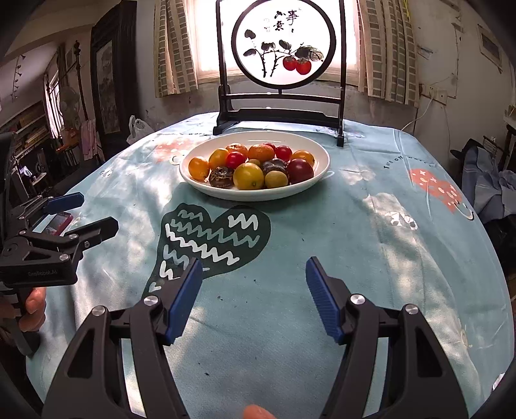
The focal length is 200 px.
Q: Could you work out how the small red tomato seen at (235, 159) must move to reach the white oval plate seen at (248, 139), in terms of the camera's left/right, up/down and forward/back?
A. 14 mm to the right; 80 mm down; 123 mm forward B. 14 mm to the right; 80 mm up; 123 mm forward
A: B. 14 mm to the right; 80 mm up; 123 mm forward
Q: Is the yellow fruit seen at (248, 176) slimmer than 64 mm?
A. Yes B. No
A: A. Yes
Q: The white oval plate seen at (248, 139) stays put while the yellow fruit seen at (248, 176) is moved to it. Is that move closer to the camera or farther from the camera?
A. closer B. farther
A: B. farther
